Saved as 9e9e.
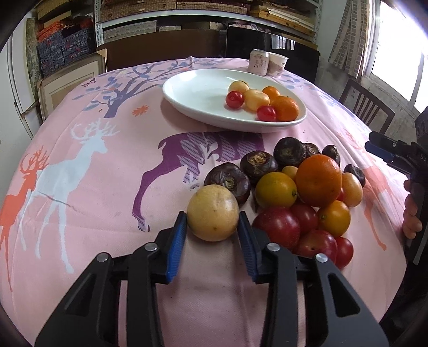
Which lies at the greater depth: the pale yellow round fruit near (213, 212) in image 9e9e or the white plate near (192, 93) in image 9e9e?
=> The white plate.
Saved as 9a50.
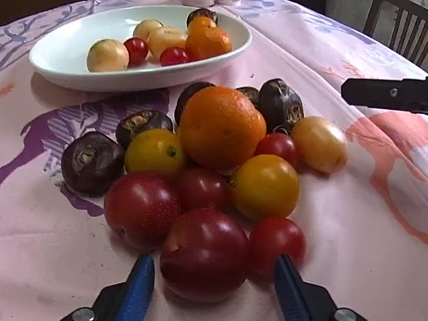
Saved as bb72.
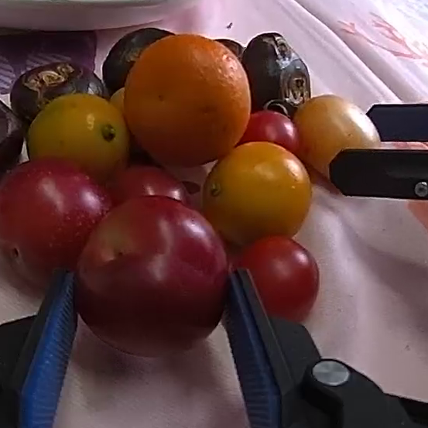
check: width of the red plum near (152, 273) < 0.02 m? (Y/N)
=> N.
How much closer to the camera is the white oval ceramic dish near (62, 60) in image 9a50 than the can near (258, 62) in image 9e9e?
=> 0.135 m.
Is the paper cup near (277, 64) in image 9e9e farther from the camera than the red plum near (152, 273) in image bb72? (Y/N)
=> Y.
